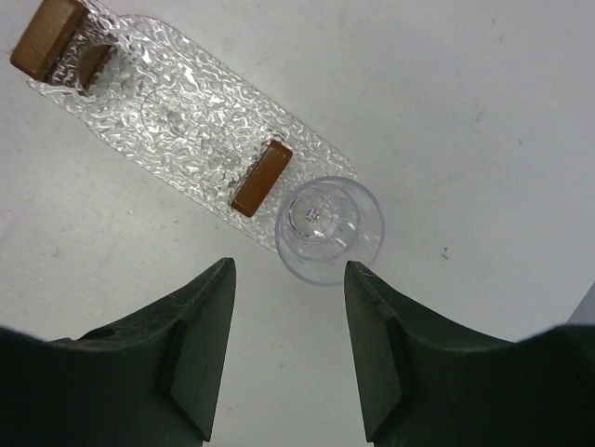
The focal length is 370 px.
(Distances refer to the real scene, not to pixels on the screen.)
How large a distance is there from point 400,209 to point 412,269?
0.07m

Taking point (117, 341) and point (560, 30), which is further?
point (560, 30)

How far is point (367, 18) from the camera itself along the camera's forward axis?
337 mm

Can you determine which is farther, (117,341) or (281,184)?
(281,184)

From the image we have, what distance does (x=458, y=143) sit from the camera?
0.37m

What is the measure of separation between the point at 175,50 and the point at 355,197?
213 mm

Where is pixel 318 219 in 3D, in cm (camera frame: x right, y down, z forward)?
(2.3, -0.3, 36.3)

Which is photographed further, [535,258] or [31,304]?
[535,258]

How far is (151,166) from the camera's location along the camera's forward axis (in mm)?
334

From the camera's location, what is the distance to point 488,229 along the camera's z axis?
389 mm

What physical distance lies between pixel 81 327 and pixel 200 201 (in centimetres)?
17.0

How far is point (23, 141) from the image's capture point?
1.044 ft

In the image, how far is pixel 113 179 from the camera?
0.33 meters

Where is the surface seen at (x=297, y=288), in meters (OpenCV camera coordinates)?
(0.001, 0.067, 0.373)

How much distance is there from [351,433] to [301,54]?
404 mm

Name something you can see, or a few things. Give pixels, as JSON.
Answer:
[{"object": "clear textured tray", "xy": [187, 126]}, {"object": "small clear cup", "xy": [330, 228]}]

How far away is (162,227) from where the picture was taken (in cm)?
34.6

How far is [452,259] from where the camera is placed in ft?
1.28
